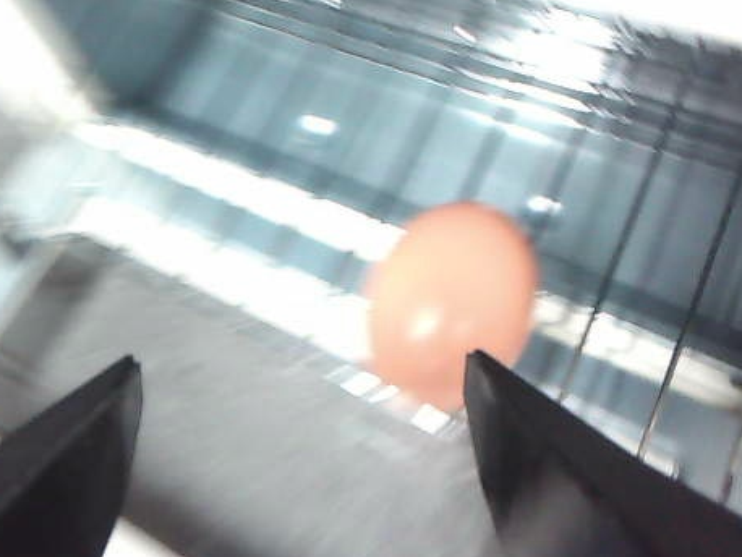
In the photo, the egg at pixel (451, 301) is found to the right of the gripper.
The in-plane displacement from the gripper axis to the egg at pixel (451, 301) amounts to 1.6 inches right and 1.0 inches down.
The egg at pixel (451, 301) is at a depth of 7.9 inches.
